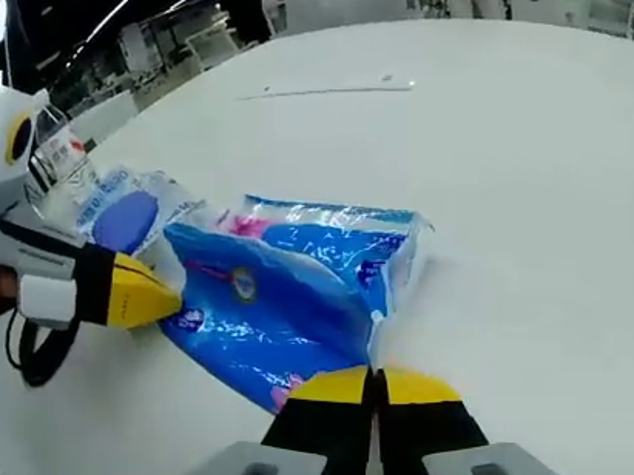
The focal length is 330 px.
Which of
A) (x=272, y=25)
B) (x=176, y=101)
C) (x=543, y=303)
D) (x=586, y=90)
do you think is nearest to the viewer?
(x=543, y=303)

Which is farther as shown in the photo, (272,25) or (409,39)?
(272,25)

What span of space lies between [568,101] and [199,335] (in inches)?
14.72

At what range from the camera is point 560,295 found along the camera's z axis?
11.6 centimetres

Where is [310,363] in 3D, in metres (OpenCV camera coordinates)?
(-0.004, 0.053, 0.131)

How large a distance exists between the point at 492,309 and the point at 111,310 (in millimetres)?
179

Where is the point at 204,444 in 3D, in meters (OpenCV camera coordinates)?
(-0.055, 0.092, 0.118)

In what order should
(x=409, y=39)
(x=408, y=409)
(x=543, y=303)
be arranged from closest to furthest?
(x=408, y=409) → (x=543, y=303) → (x=409, y=39)

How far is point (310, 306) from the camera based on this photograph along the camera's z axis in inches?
5.30

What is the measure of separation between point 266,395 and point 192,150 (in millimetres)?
324

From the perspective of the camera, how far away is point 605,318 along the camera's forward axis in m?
0.098

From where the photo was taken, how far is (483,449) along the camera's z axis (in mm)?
57

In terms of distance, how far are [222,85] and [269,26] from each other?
265.8 cm

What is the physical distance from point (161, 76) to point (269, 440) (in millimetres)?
5582

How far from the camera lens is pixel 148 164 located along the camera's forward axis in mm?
391

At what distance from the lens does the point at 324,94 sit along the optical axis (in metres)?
0.378

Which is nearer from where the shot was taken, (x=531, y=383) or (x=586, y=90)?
(x=531, y=383)

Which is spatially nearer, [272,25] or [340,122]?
[340,122]

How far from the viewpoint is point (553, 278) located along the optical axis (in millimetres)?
123

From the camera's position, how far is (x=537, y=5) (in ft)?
5.556

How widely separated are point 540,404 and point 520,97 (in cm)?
29.1

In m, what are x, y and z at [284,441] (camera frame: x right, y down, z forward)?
(-0.010, 0.050, 0.069)

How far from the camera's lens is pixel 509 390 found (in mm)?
98
